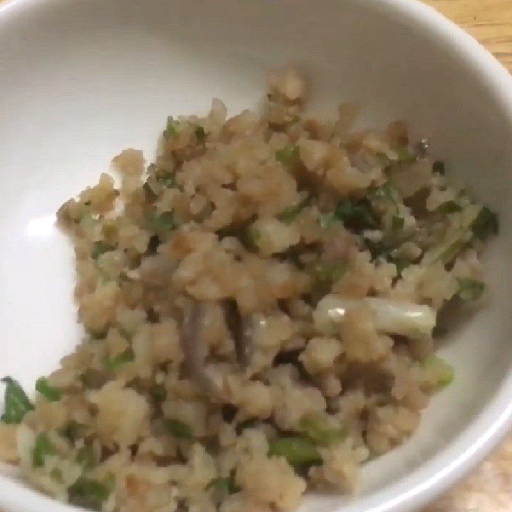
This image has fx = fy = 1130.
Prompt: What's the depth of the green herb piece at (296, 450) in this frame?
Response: I'd say 229 millimeters.

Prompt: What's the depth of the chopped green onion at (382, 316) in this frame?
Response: I'd say 236 millimeters.

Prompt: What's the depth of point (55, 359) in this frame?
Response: I'd say 266 millimeters.

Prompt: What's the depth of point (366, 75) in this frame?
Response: I'd say 277 millimeters.

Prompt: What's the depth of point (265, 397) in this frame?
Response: I'd say 229 millimeters.

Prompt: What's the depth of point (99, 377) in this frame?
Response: I'd say 245 millimeters.

